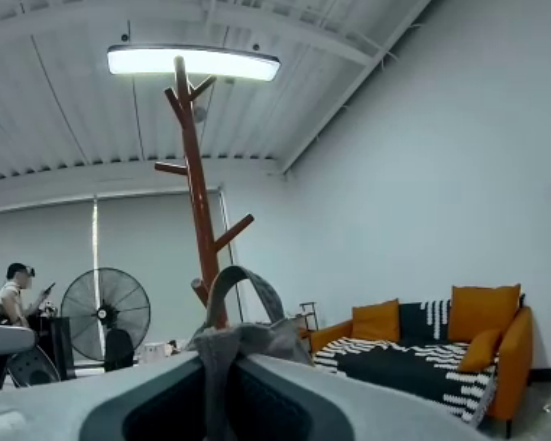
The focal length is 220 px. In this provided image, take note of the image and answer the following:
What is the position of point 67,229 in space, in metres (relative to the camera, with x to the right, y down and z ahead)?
(-2.559, 0.036, 1.960)

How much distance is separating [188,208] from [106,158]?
1.248m

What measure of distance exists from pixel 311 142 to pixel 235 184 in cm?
116.2

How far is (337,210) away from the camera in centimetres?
255.3

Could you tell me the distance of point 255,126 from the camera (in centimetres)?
253.4

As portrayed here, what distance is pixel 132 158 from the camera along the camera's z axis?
2331mm

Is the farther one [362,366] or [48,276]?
[48,276]

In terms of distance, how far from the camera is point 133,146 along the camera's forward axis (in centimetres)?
216.8

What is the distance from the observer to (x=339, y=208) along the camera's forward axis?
2.532 m

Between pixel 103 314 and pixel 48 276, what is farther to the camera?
pixel 48 276

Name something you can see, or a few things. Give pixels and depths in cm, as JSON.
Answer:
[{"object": "stand", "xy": [195, 191], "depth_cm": 39.5}]

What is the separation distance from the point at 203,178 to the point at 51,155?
2.801m

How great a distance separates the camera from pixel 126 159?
7.582ft

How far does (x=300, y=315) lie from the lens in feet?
8.125

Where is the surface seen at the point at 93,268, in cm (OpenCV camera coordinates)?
(-213.7, 53.0, 197.5)

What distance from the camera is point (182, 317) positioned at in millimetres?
2229

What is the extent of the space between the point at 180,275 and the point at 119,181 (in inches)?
56.48

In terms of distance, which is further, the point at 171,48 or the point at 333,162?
the point at 333,162
